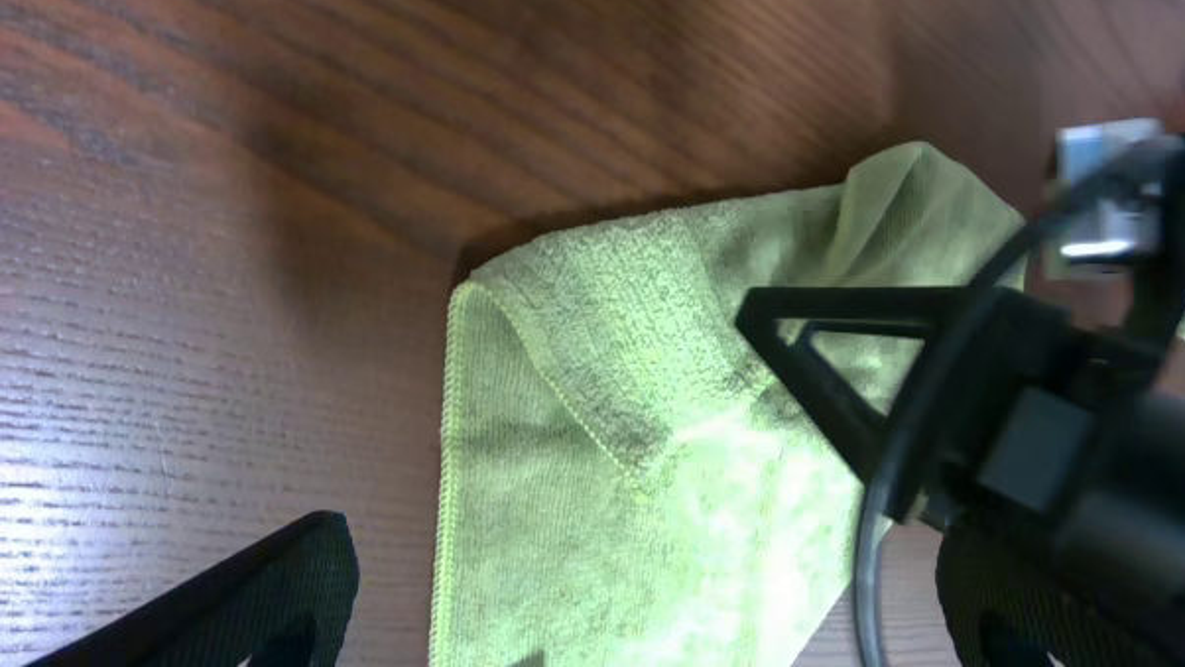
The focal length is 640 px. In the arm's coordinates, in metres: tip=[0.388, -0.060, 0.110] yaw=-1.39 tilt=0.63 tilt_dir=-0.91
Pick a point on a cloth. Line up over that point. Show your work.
Cloth: pixel (654, 492)
Going straight down, the gripper lands at: (418, 363)
Offset right in the picture ≈ 0.085 m
Offset up in the picture ≈ -0.060 m
Picture right, in the arm's axes = (cos(yaw), sin(yaw)) = (cos(-1.39), sin(-1.39)) = (0.180, -0.984)
Picture up, in the arm's axes = (-sin(yaw), cos(yaw)) = (0.984, 0.180)
Move = offset right * picture right + offset up * picture up = 0.085 * (0.180, -0.984) + (-0.060) * (0.984, 0.180) = (-0.044, -0.094) m
New position = tip + move = (0.388, -0.060) + (-0.044, -0.094) = (0.344, -0.154) m
Length of the move = sqrt((-0.044)^2 + (-0.094)^2) = 0.104 m
Lined up to begin with (within 0.02 m)? 0.104 >= 0.02, so no
